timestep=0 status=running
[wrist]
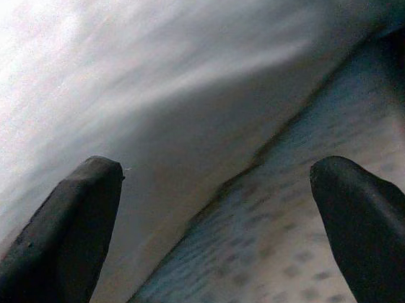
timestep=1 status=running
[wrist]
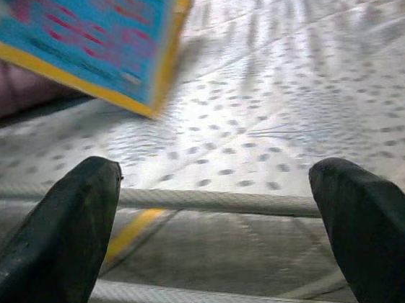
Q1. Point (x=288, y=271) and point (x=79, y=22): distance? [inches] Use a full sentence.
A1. The distance from point (x=288, y=271) to point (x=79, y=22) is 9 inches.

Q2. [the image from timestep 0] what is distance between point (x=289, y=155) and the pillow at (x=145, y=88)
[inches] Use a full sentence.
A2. In the real scene, point (x=289, y=155) and the pillow at (x=145, y=88) are separated by 7 inches, point to point.

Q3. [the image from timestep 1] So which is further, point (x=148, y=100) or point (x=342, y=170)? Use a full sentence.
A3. Ranking point (x=148, y=100) and point (x=342, y=170) by depth, the farther comes out as point (x=148, y=100).

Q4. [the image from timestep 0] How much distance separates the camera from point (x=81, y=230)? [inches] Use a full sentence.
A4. The camera sees point (x=81, y=230) at a depth of 3 inches.

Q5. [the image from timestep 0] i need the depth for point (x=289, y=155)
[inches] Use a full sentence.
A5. In camera coordinates, point (x=289, y=155) has a depth of 11 inches.

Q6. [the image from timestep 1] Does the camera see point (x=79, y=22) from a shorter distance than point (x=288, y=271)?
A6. no

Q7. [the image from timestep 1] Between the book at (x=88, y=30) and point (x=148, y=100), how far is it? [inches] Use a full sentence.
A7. The distance from point (x=148, y=100) to the book at (x=88, y=30) is 3 inches.

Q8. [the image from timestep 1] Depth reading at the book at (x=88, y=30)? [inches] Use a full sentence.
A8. The range from the camera to the book at (x=88, y=30) is 9 inches.

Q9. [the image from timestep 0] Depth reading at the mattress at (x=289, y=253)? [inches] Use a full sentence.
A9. The mattress at (x=289, y=253) lies at roughly 9 inches from the camera.

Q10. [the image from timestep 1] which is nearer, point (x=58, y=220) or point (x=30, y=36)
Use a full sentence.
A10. Of point (x=58, y=220) and point (x=30, y=36), nearest the camera position is point (x=58, y=220).

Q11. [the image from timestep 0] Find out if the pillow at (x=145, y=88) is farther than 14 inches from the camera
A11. no

